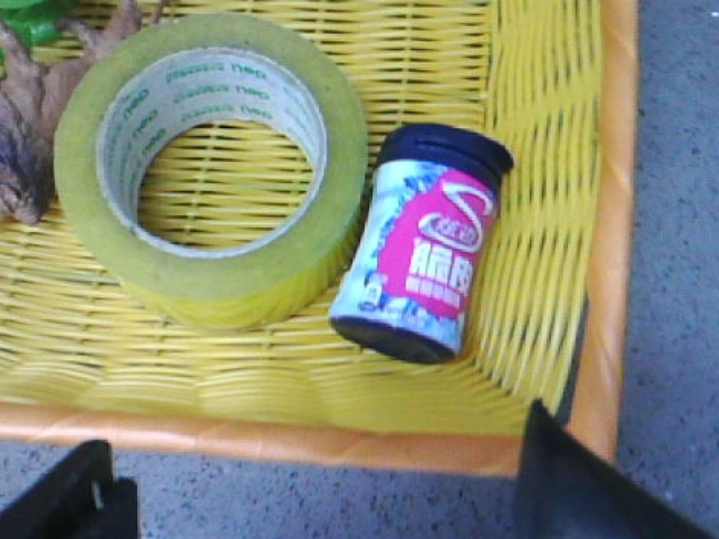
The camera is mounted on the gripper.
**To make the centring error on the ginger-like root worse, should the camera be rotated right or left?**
right

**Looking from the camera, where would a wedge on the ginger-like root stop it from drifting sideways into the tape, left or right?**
right

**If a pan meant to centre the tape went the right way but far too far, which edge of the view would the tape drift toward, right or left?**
right

